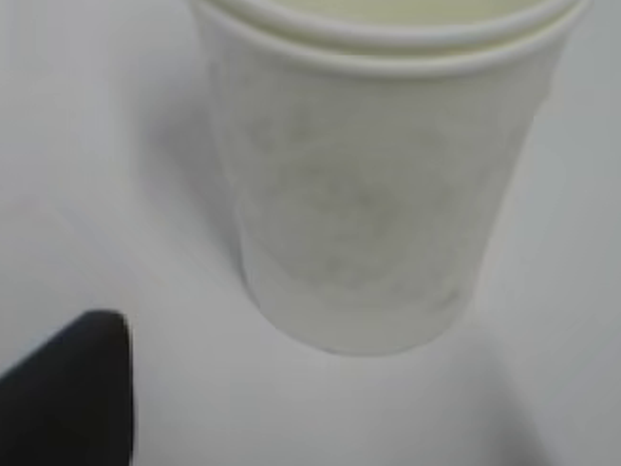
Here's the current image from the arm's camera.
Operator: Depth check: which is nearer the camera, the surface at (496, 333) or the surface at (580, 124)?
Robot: I'd say the surface at (496, 333).
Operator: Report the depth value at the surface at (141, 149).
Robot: 281 mm.
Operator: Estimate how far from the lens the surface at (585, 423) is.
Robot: Roughly 214 mm from the viewpoint.
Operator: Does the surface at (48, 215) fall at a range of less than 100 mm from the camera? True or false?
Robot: false
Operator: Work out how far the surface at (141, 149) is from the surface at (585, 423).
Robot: 148 mm or so.
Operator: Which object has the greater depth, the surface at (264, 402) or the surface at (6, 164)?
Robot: The surface at (6, 164), I'd say.
